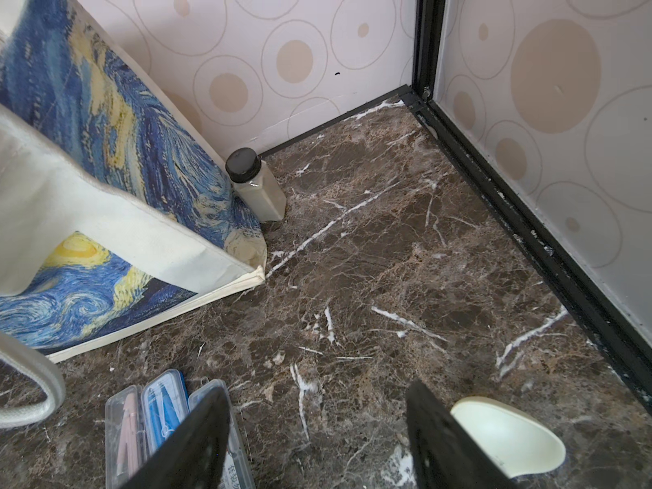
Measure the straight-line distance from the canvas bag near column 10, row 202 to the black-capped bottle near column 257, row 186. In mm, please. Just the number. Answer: 217
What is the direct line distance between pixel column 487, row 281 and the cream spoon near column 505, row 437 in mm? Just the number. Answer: 139
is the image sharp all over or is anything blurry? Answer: The countertop is fairly sharp, but the dark gripper tips at the bottom are blurry.
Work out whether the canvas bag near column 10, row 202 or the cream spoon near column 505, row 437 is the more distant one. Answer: cream spoon
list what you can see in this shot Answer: A printed bag, a small black-capped bottle, some slim clear cases, a cream spoon-like piece and the gripper tips, on a brown marbled surface.
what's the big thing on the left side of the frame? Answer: A bag with a swirly blue and yellow print
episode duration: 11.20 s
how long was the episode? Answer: The episode lasted 11.20 s.
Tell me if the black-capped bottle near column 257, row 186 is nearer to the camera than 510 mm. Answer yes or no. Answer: yes
